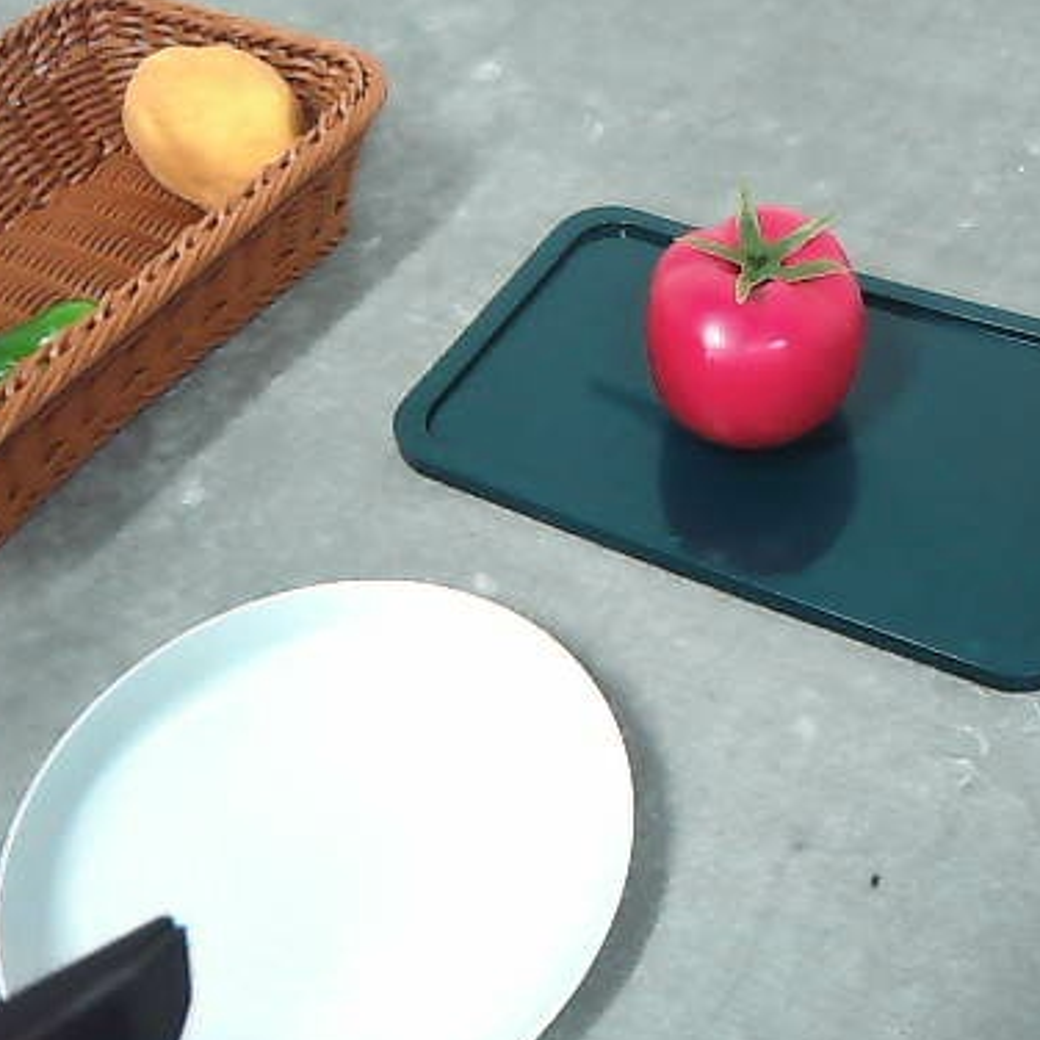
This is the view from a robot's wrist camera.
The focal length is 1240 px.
Side to side, the width of the tomato is about 72 mm.
